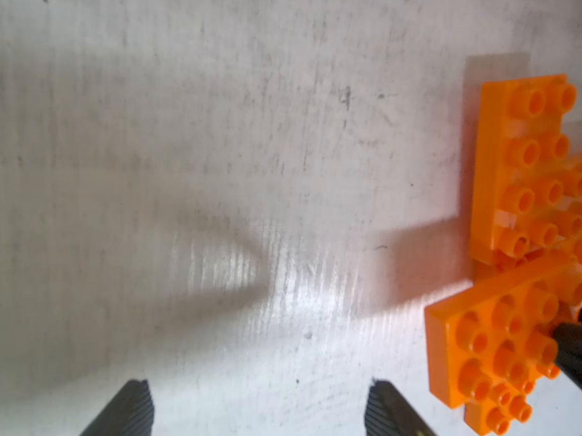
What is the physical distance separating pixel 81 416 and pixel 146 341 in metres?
0.029

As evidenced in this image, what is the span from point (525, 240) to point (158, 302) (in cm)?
13.7

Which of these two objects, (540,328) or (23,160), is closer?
(23,160)

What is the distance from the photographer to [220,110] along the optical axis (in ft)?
0.326

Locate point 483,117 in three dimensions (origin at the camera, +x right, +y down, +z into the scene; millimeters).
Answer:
(69, -35, 132)

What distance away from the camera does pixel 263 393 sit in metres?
0.132

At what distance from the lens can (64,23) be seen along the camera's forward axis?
78 mm

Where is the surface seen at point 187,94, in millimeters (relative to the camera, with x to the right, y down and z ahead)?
(-30, -33, 94)

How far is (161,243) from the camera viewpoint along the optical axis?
10.1cm

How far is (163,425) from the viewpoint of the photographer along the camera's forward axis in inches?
4.61

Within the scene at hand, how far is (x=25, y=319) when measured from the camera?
3.55 inches

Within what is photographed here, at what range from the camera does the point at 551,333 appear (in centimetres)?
14.8

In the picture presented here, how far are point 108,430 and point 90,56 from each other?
8.3 centimetres

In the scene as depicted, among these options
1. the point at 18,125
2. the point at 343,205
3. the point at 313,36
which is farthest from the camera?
the point at 343,205

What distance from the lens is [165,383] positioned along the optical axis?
0.372 feet

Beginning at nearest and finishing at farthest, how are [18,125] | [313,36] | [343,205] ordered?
[18,125] < [313,36] < [343,205]

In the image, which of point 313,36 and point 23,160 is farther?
point 313,36

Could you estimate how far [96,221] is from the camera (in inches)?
3.63

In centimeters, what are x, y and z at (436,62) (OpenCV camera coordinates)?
(5.2, -5.3, 12.9)

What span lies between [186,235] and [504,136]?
0.115 meters

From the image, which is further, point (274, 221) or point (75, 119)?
point (274, 221)

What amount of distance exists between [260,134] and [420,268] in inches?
3.50

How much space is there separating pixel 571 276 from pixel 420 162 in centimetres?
7.7
